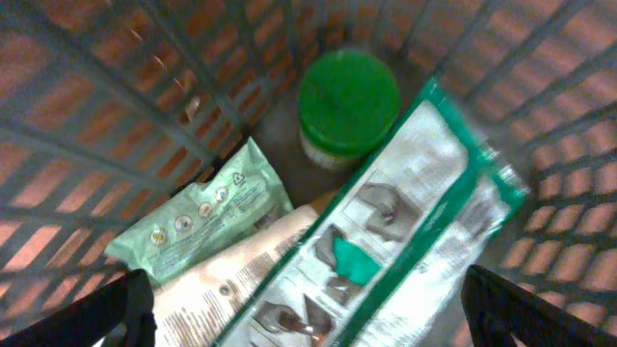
Starting a slow downward pan at the top of the picture, which would a viewer see before the other: the green-lidded jar or the packet at <217, 212>?
1) the green-lidded jar
2) the packet
1
Counting the packet at <217, 212> and the green-lidded jar, how many lie further left in the image than the green-lidded jar: one or none?
1) none
2) one
2
When the packet at <217, 212> is spotted before the green-lidded jar during a straight side-to-side glance across the photo, toward which side, right or left, is the glance moving?
1) left
2) right
2
